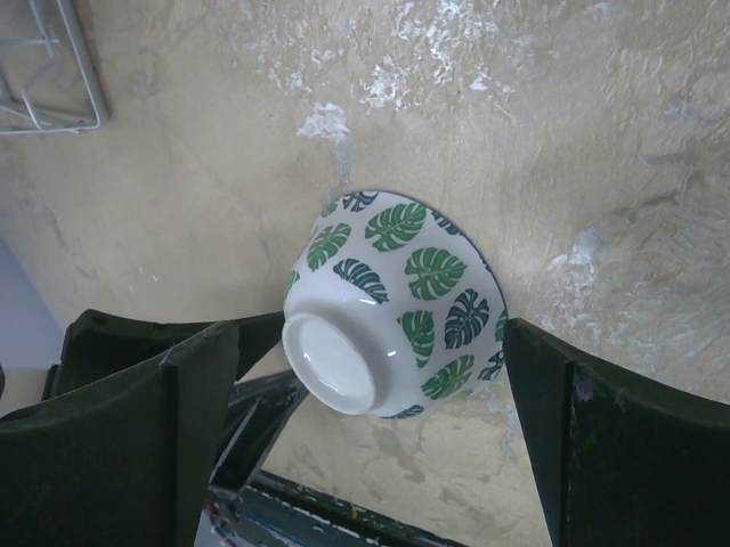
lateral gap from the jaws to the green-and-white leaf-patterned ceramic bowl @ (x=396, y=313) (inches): right by 0.4
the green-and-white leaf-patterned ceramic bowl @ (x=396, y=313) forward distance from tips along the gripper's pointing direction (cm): 1.9
